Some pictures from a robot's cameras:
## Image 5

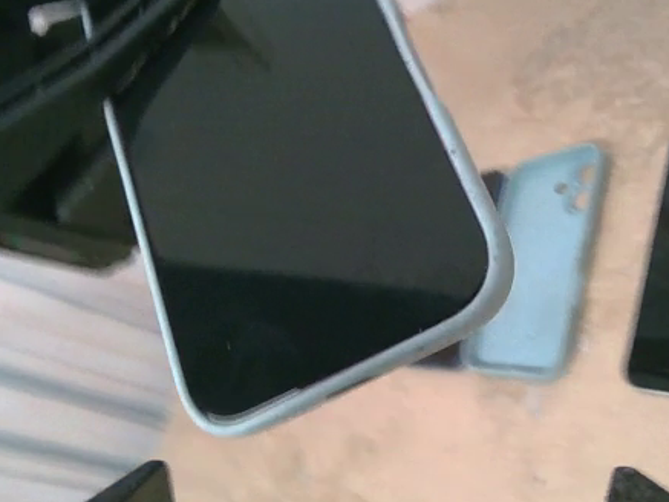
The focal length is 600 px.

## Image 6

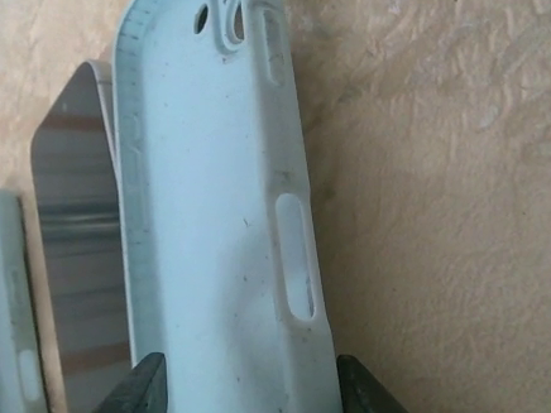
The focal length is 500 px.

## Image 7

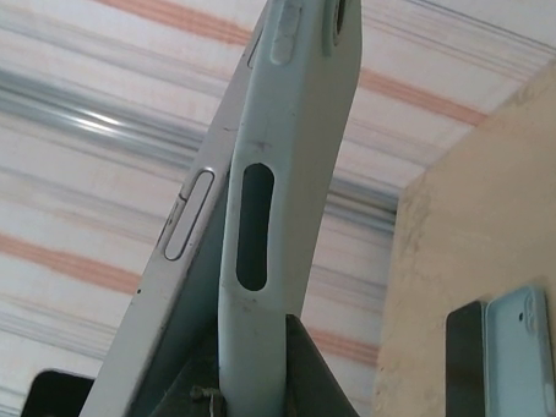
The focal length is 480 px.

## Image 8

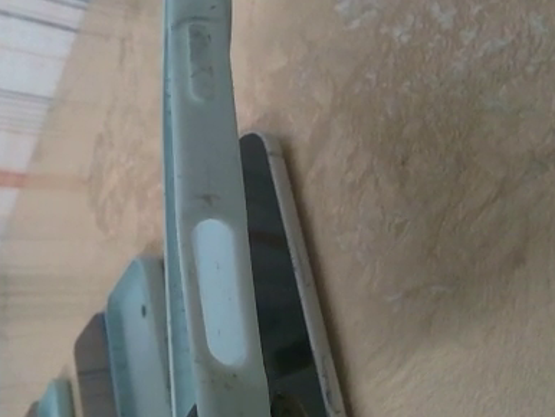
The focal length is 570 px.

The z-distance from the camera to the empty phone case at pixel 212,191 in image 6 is 12 centimetres.
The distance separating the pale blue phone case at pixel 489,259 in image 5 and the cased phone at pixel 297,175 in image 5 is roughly 4 centimetres.
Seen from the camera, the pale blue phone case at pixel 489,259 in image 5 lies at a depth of 10 centimetres.
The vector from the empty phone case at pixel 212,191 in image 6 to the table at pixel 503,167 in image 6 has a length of 7 centimetres.
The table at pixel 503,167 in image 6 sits 8 centimetres from the camera.
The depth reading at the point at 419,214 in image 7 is 75 centimetres.
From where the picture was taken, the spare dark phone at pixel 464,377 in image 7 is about 50 centimetres away.
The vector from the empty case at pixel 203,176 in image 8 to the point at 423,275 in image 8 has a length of 9 centimetres.
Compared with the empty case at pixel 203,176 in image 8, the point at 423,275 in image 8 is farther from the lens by 7 centimetres.
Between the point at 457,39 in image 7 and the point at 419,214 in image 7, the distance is 29 centimetres.
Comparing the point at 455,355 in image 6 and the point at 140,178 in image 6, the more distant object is the point at 140,178 in image 6.
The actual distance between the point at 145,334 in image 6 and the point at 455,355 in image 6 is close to 8 centimetres.
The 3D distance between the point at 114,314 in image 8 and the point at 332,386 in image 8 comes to 20 centimetres.
